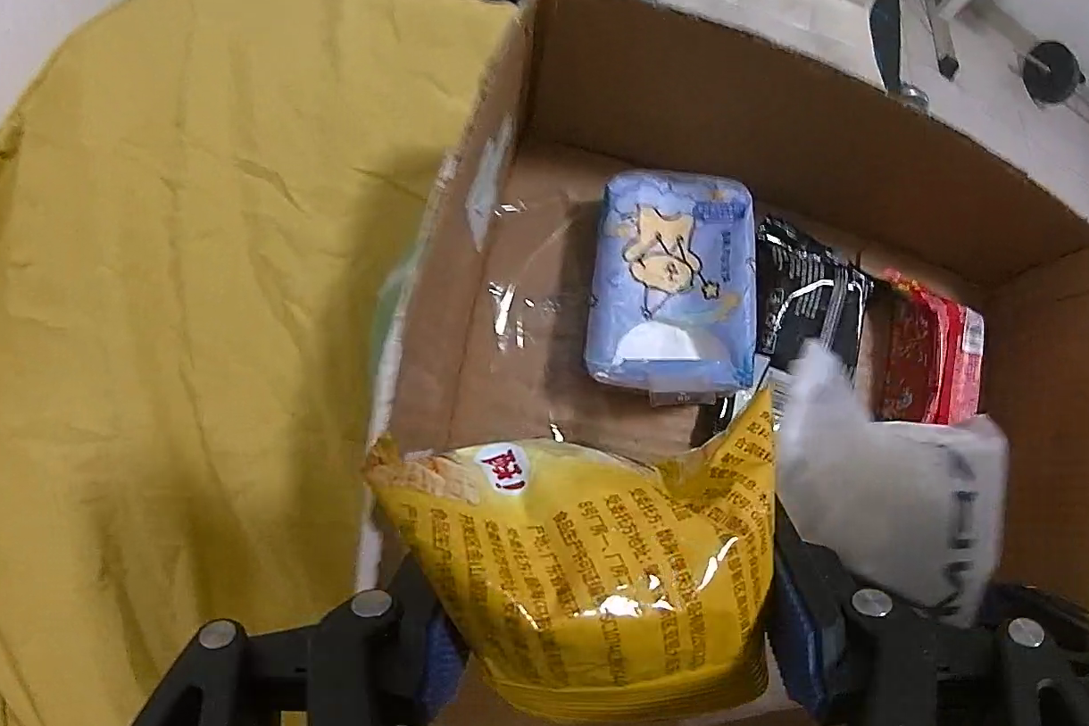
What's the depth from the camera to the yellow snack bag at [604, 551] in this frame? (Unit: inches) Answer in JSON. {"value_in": 3.1}
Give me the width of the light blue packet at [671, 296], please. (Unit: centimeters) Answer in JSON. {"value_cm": 7.3}
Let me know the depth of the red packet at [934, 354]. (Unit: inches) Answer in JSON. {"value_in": 10.3}
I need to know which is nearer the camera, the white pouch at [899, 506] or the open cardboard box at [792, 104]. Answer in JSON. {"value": "white pouch"}
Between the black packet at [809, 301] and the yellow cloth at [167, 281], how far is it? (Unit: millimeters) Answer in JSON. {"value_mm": 332}
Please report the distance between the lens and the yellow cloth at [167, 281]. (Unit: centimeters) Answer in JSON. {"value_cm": 20.9}
